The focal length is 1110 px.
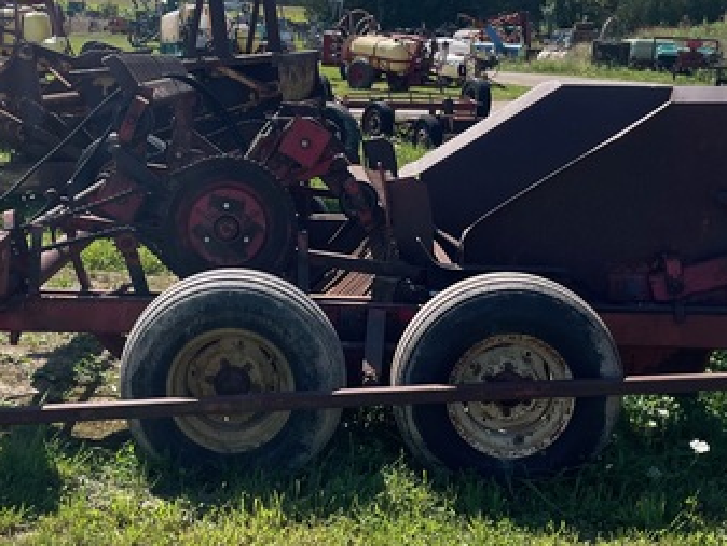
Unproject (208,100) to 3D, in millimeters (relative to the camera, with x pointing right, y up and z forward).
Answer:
(-995, 1105, 7030)

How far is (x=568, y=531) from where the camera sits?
4.07 metres

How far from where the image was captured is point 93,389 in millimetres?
5461

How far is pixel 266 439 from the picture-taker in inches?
170

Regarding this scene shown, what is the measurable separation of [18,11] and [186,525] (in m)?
14.1

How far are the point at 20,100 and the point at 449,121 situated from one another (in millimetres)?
6123

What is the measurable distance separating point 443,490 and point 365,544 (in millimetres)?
519

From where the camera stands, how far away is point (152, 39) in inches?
617

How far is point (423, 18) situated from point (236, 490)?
46313 mm

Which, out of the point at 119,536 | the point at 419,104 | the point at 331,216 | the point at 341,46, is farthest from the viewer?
the point at 341,46

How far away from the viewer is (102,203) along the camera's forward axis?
5.29 metres

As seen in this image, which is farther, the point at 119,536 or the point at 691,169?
the point at 691,169

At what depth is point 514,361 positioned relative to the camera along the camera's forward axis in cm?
434

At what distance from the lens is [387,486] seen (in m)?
4.27

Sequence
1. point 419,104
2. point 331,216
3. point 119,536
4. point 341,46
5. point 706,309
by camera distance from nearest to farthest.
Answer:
point 119,536 < point 706,309 < point 331,216 < point 419,104 < point 341,46

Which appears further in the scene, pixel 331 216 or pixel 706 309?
pixel 331 216

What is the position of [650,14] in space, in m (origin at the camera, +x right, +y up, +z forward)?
(13.75, 12.47, 53.43)

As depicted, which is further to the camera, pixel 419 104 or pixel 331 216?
pixel 419 104

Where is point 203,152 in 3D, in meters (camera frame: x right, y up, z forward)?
(-0.84, 0.64, 5.78)

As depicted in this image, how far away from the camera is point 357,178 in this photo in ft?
17.5

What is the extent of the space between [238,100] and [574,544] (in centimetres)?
411

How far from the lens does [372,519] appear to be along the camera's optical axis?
4043mm

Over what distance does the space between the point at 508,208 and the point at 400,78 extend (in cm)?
1780
